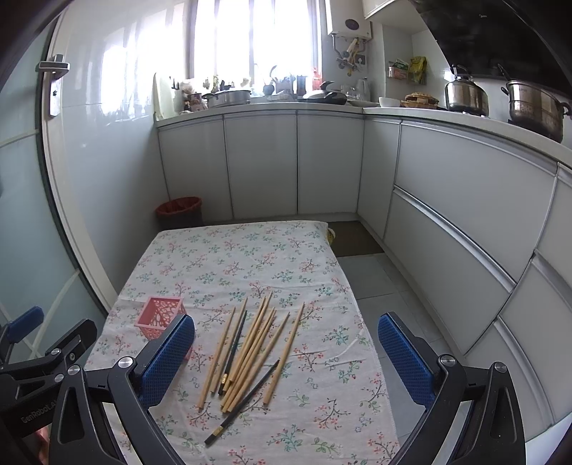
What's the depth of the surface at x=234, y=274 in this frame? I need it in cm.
Approximately 55 centimetres.
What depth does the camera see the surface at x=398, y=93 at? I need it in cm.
Somewhere near 112 centimetres.
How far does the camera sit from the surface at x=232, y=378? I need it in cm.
I'd estimate 31 centimetres.
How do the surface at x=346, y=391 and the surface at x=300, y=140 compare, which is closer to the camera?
Closer: the surface at x=346, y=391
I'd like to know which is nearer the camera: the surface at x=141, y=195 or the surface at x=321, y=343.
The surface at x=321, y=343, by the look of it.
